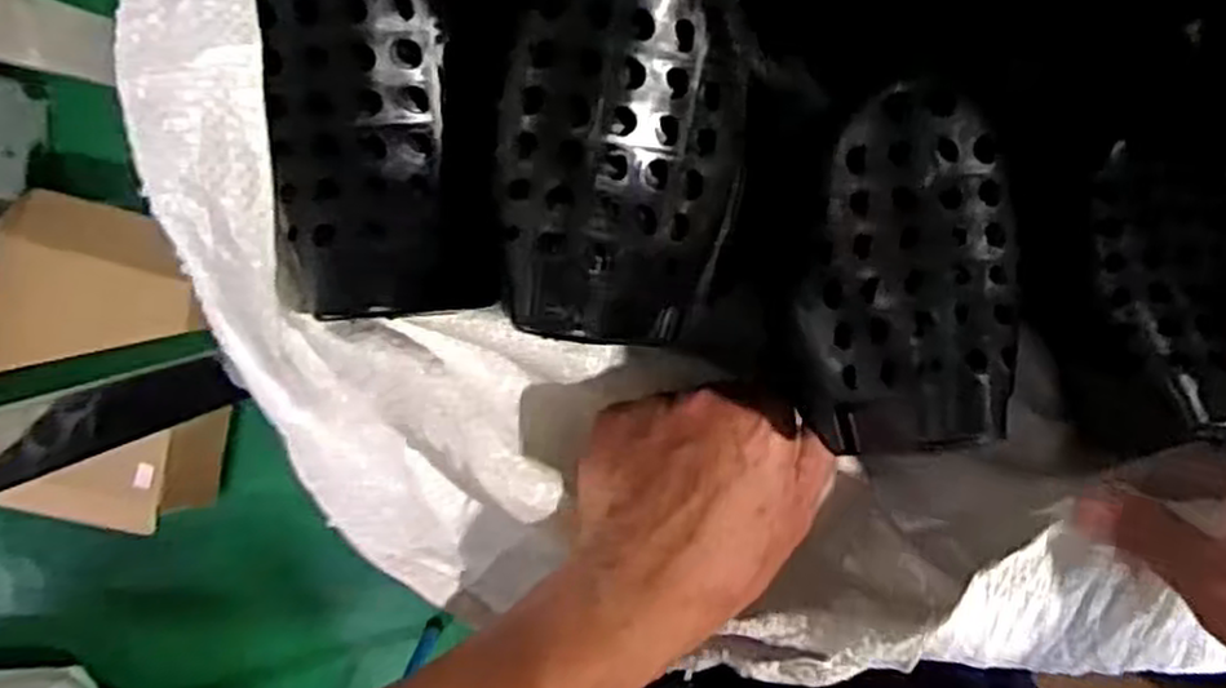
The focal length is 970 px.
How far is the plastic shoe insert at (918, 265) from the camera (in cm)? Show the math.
Endpoints: (892, 82), (911, 453)
Actual size ≈ 12.6 cm
Size in pixels = √((911 − 892)² + (453 − 82)²) = 371 px
Distance = focal length × actual size ÷ size in pixels = 970 × 12.6 ÷ 371 = 32.9 cm
